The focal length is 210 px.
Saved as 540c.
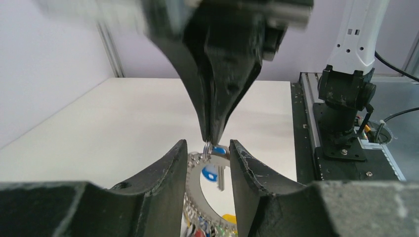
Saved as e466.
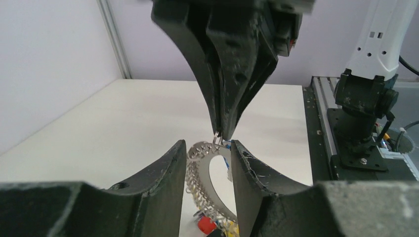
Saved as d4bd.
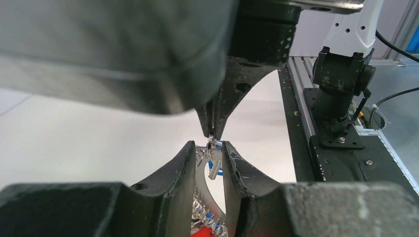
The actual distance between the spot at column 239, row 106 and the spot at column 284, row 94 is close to 12.8 cm.
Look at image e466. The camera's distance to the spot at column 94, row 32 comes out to 73.2 cm.
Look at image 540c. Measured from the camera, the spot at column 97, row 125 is 57.7 cm away.
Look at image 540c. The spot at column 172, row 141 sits 49.1 cm from the camera.
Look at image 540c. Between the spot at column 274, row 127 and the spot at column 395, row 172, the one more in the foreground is the spot at column 395, row 172.
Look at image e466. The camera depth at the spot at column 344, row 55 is 64.4 cm.
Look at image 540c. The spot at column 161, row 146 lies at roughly 47.8 cm from the camera.
